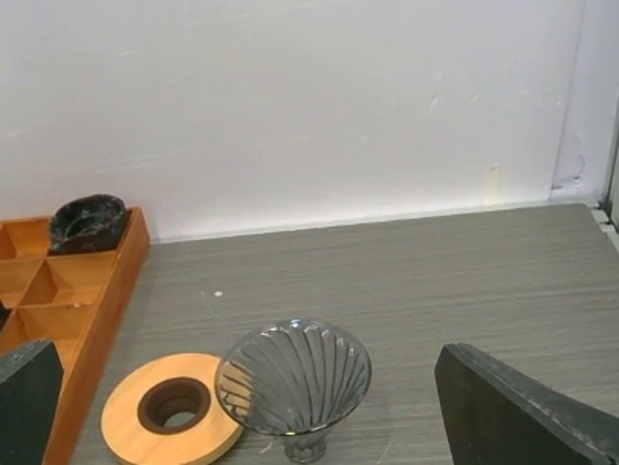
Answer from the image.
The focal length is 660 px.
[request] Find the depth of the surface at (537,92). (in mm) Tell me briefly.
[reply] Looking through the camera, the surface at (537,92) is about 708 mm away.
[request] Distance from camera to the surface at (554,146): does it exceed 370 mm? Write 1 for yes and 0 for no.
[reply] 1
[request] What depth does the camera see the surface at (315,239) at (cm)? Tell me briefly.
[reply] From where the picture was taken, the surface at (315,239) is about 74.1 cm away.
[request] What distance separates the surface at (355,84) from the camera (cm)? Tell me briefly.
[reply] Looking through the camera, the surface at (355,84) is about 70.3 cm away.
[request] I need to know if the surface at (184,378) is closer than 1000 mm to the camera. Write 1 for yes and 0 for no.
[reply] 1
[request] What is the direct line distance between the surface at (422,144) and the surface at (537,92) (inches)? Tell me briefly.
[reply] The Euclidean distance from the surface at (422,144) to the surface at (537,92) measures 4.9 in.
